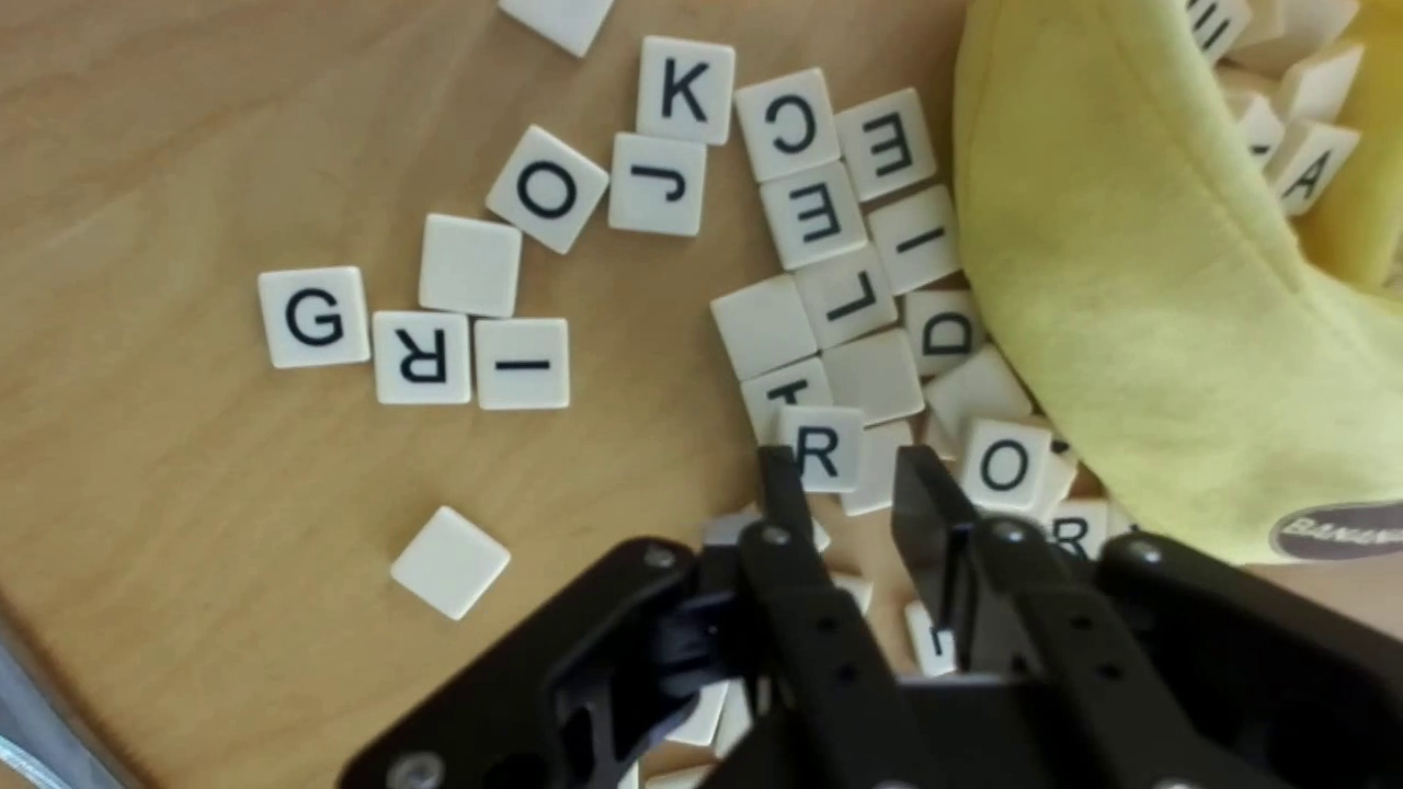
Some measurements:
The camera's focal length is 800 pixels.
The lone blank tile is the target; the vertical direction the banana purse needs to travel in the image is down.
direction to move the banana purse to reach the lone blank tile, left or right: left
